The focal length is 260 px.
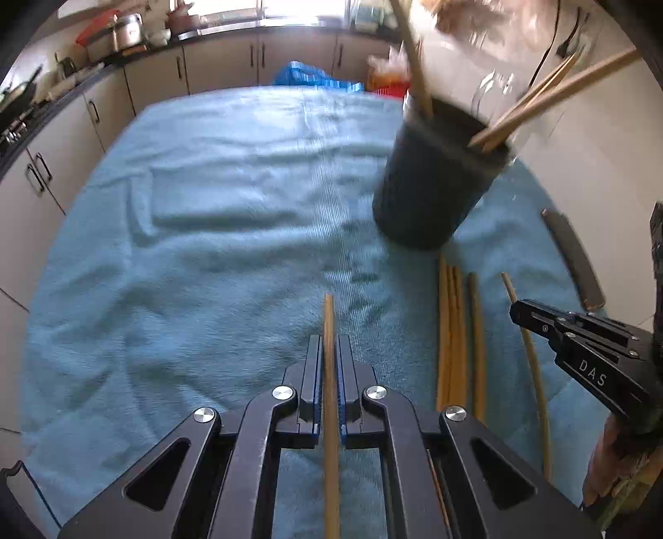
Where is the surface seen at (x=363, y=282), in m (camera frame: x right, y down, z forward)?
(0.023, 0.004, 0.172)

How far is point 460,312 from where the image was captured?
0.167 metres

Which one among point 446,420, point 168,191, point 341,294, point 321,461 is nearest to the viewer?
point 446,420

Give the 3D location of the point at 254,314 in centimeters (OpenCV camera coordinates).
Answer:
(-4.6, 2.3, 15.0)

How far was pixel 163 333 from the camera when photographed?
0.132 metres

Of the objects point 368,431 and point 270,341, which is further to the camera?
point 270,341

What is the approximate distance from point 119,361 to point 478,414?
0.777ft

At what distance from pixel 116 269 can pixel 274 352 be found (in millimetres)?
143

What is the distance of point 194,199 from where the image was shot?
19.0 cm

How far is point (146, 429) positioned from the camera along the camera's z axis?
0.100m

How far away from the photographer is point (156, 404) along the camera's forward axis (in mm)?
110

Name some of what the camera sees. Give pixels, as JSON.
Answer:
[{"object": "wooden chopstick", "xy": [329, 319]}]

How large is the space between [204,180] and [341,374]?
20.5cm

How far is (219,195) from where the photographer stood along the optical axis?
19.5cm

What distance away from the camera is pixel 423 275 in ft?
0.598

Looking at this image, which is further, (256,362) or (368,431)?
(256,362)

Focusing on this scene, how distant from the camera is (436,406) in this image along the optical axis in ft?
0.439

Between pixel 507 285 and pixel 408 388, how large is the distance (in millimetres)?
130
